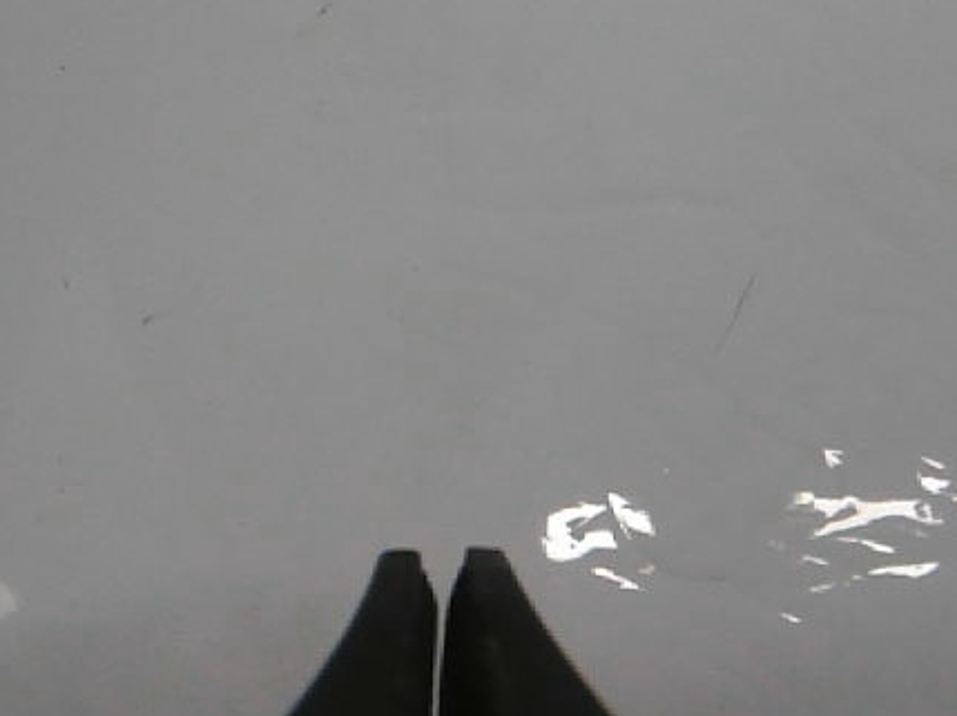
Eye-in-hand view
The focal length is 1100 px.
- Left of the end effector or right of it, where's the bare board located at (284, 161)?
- To grasp the bare board located at (284, 161), the jaws have to slide left.
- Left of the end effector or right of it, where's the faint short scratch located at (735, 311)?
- To grasp the faint short scratch located at (735, 311), the jaws have to slide right.
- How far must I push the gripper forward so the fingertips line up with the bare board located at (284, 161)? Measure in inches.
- Projected onto the approach axis, the distance from the fingertips to the bare board located at (284, 161) comes to 4.5 inches.
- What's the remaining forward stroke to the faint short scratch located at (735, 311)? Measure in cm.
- The forward offset of the faint short scratch located at (735, 311) from the gripper's fingertips along the tool axis is 9.3 centimeters.
